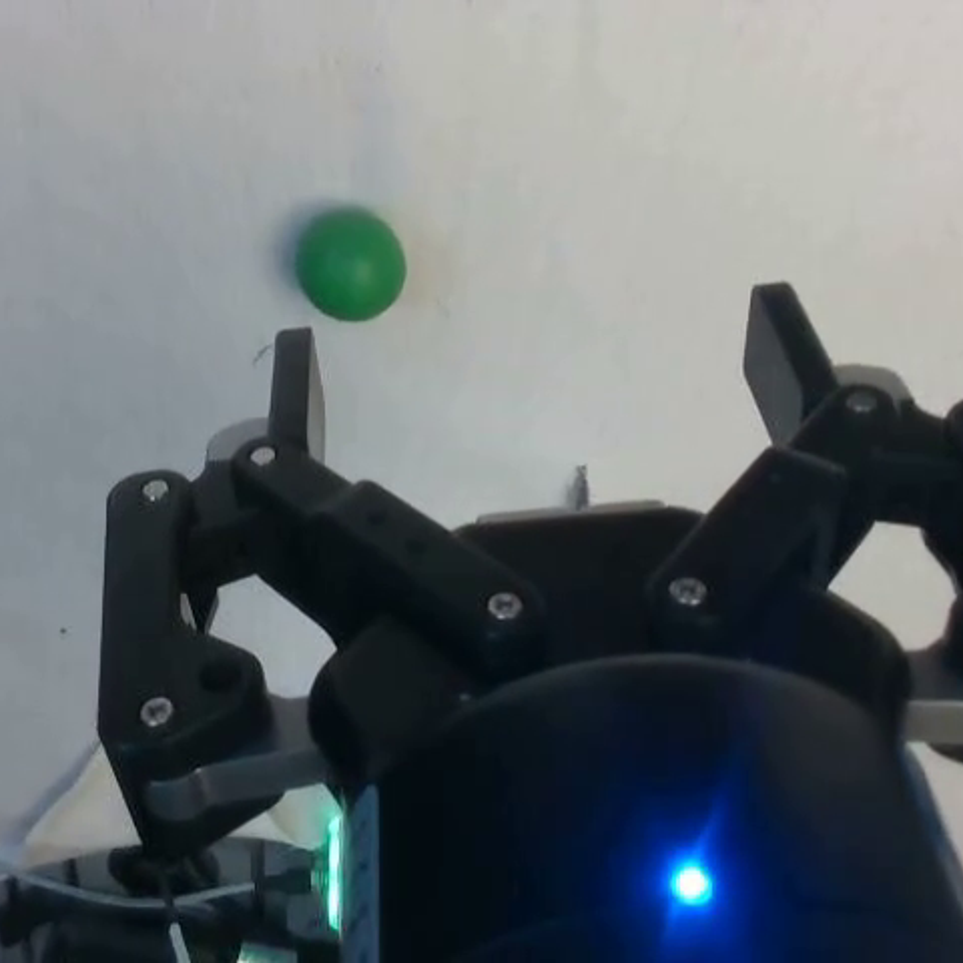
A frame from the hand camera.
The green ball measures 4.2cm across.
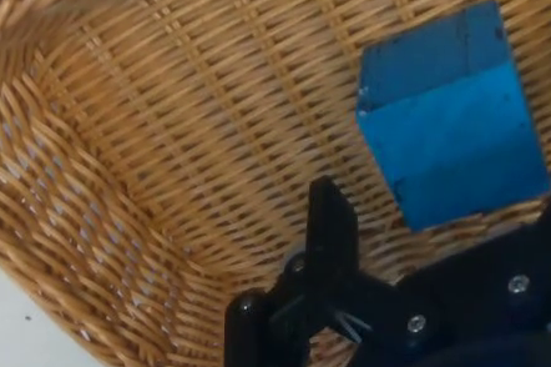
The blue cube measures 4.9cm across.
